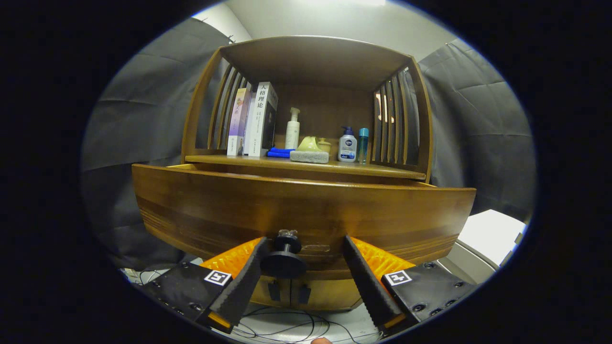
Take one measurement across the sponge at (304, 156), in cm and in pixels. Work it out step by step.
Physical size ~ 7.4 cm
Opposite edges: (289, 156), (329, 157)
Apparent size = sqrt((329 - 289)**2 + (157 - 156)**2) = 40 px
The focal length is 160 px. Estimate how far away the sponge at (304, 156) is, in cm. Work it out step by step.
Depth = focal length * physical size / apparent size = 160 * 7.4 / 40 = 29.6 cm
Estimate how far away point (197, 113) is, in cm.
27.1
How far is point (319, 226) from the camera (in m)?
0.14
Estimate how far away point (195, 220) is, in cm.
13.9
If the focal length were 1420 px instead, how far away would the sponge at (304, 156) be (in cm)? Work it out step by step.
Depth = focal length * physical size / apparent size = 1420 * 7.4 / 40 = 262.7 cm
